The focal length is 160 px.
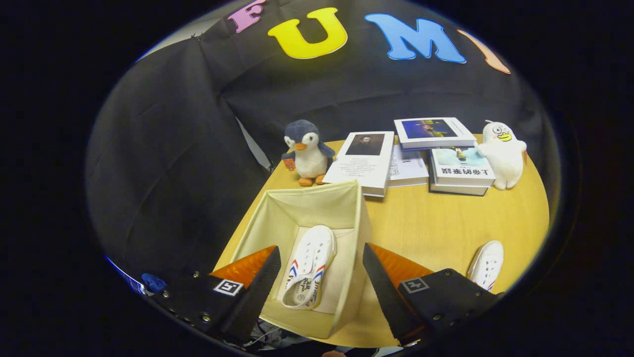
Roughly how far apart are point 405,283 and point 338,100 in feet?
2.501

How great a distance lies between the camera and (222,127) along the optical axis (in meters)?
0.738

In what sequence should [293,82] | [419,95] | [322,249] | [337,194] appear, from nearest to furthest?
[337,194], [322,249], [419,95], [293,82]

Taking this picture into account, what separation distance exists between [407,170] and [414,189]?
6.4 cm

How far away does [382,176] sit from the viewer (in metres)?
0.380

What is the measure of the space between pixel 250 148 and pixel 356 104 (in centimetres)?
76.0

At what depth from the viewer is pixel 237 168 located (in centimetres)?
85.2

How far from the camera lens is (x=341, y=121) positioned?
0.726m

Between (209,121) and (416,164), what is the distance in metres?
0.967

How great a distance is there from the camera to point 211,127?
0.674 meters

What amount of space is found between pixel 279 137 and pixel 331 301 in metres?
0.926

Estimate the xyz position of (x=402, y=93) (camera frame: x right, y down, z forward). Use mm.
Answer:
(339, -435, 516)

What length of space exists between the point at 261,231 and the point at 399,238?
29.5 centimetres

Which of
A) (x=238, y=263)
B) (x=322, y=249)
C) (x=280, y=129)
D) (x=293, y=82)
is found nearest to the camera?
(x=238, y=263)

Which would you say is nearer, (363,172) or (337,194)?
(337,194)

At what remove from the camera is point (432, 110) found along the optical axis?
0.514 m

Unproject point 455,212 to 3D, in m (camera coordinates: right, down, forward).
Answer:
(0.323, 0.077, 0.289)

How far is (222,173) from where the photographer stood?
76.8 cm

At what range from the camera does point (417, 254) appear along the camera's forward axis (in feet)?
0.892

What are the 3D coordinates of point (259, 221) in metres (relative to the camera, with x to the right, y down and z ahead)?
(-0.120, 0.083, 0.292)

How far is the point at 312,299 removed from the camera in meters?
0.233

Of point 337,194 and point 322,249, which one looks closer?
point 337,194

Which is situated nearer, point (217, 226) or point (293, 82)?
point (293, 82)
